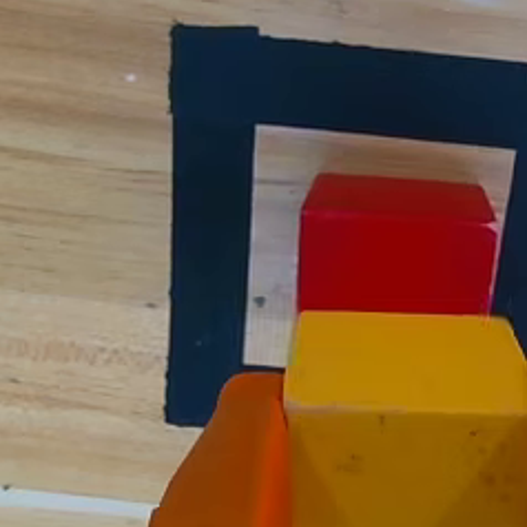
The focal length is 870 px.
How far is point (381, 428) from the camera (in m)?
0.13
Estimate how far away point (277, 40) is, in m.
0.20
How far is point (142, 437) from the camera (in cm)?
24.0
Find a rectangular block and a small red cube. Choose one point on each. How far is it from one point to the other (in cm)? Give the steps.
Rectangular block: pixel (412, 408), depth ≈ 13.0 cm
Small red cube: pixel (384, 242), depth ≈ 17.3 cm
Gap across the image ≈ 3.0 cm
Depth gap = 17.3 - 13.0 = 4.3 cm
Straight-line distance = sqrt(gap across the image^2 + depth gap^2) = sqrt(3.0^2 + 4.3^2) = 5.2 cm
